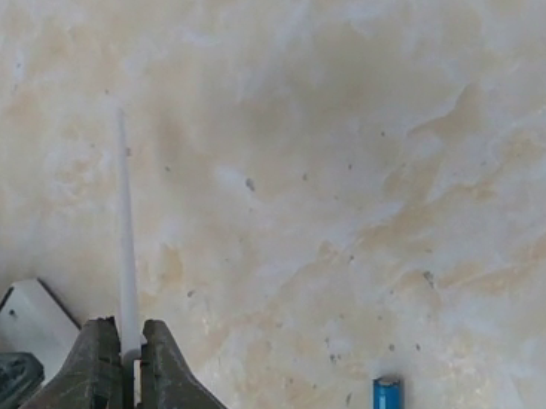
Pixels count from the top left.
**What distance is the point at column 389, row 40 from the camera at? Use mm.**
268 mm

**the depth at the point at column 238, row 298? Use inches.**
11.6 in

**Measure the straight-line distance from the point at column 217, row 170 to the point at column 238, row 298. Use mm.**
59 mm

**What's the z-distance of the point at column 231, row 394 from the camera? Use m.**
0.298 m

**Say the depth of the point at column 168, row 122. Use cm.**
30.9 cm

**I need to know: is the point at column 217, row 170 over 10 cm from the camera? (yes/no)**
Yes

